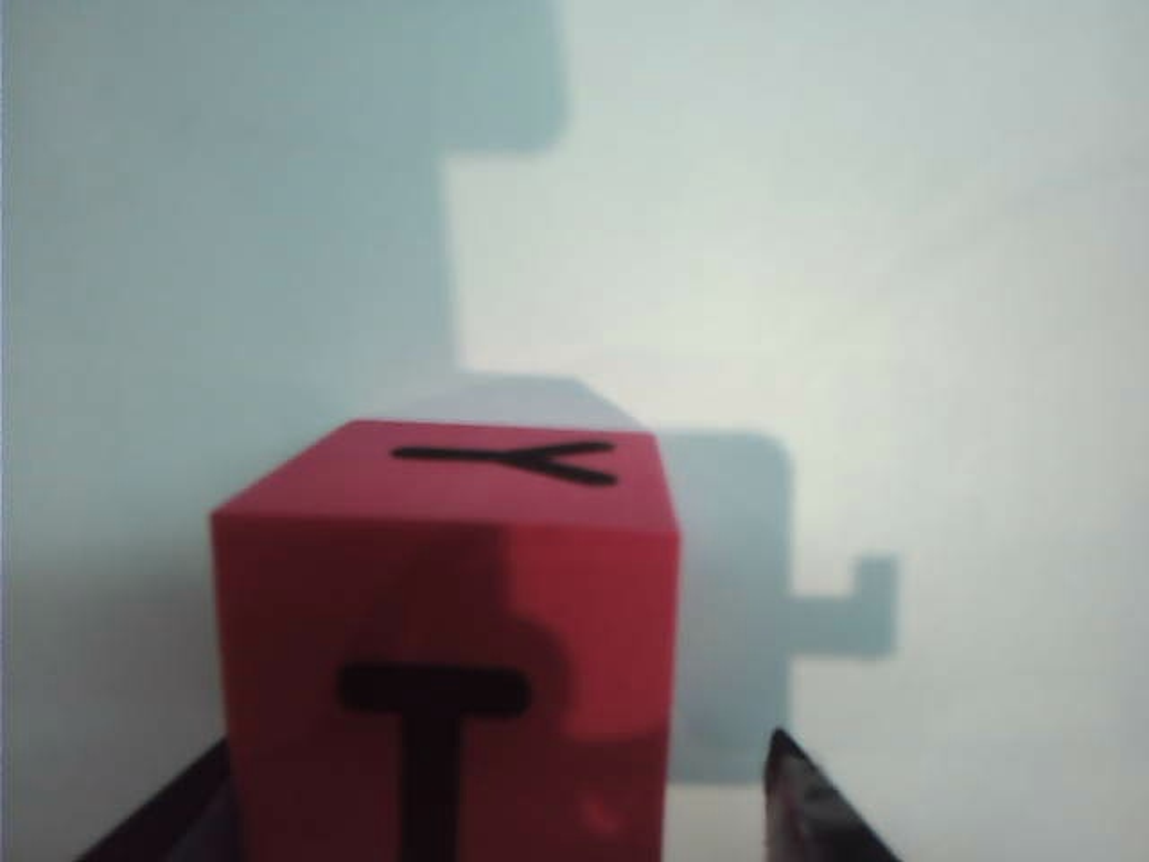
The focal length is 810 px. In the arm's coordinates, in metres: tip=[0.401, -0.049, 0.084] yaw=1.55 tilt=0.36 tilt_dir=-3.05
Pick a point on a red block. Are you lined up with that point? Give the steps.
Red block: at (444, 597)
Spot straight below the gripper: (510, 759)
Gap right in the picture: about -0.005 m
Gap up in the picture: about 0.023 m
Picture right, in the arm's axes = (cos(yaw), sin(yaw)) = (cos(1.55), sin(1.55)) = (0.021, 1.000)
Picture up, in the arm's axes = (-sin(yaw), cos(yaw)) = (-1.000, 0.021)
Move = gap right * picture right + gap up * picture up = -0.005 * (0.021, 1.000) + 0.023 * (-1.000, 0.021) = (-0.023, -0.005) m
Target = tip + move = (0.401, -0.049) + (-0.023, -0.005) = (0.378, -0.054) m
Length of the move = sqrt((-0.023)^2 + (-0.005)^2) = 0.024 m
Lined up (within 0.02 m)? 0.024 >= 0.02, so no
